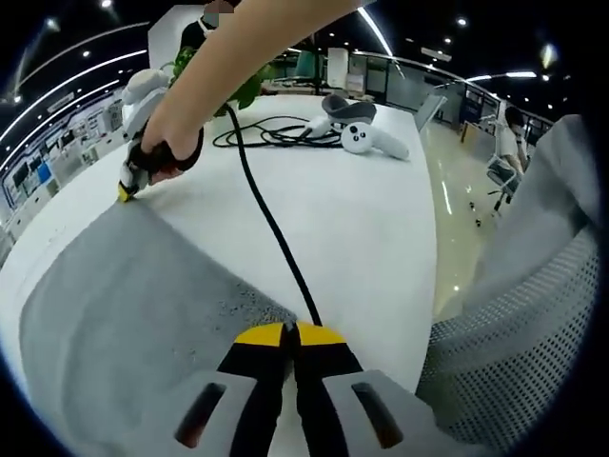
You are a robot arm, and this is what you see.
Say the depth of point (335,342). Use cm.
8.2 centimeters
Please compute the straight-line distance between point (429,305) and point (370,81). Use cm.
642.7 centimeters
What is the direct line distance between point (335,342) and point (352,230)? Use cm.
13.1 centimeters
Estimate the distance between the camera and point (364,76). Use cm.
437.4 centimeters
Is it the case that point (352,230) lies farther from the camera than point (377,99)?
No
